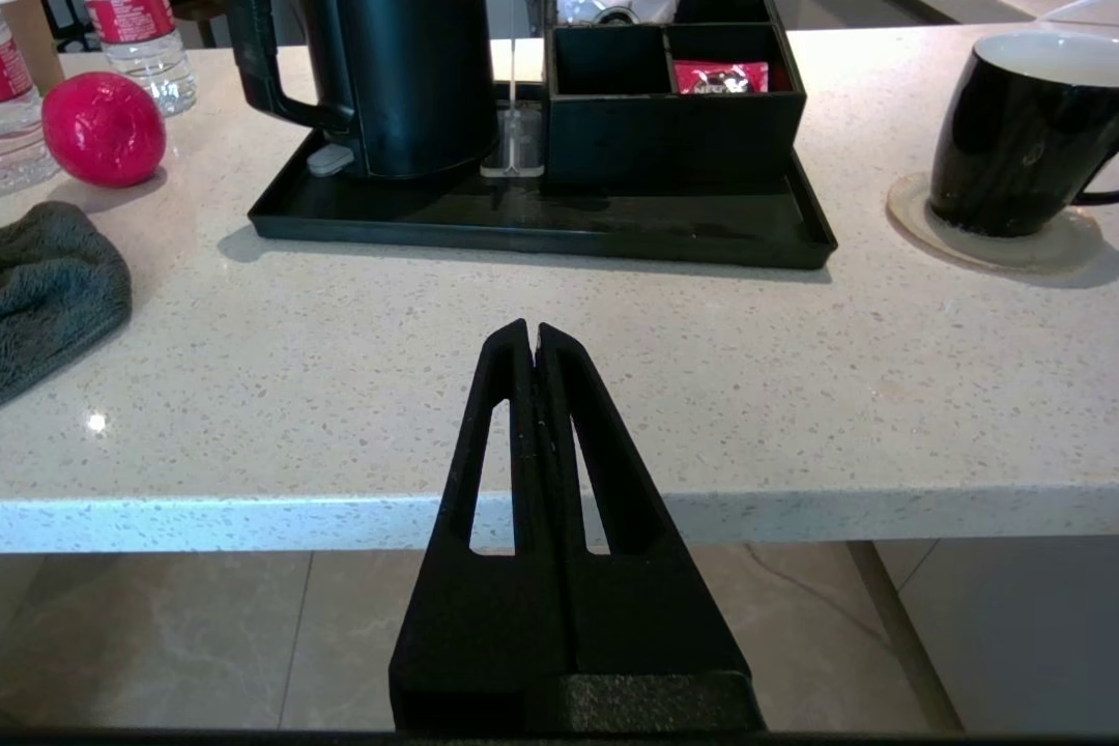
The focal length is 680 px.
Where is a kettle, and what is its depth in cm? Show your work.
Position in the image: (410, 83)
Opposite edges: (244, 90), (493, 90)
Size in the image = 493 - 244 = 249 px
True size: about 16.7 cm
Depth = focal length * true size / size in the image = 680 * 16.7 / 249 = 45.6 cm
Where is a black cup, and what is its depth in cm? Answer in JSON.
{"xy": [1022, 136], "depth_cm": 37.4}
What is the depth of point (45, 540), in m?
0.31
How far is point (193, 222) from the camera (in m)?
0.47
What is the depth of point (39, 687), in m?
1.12
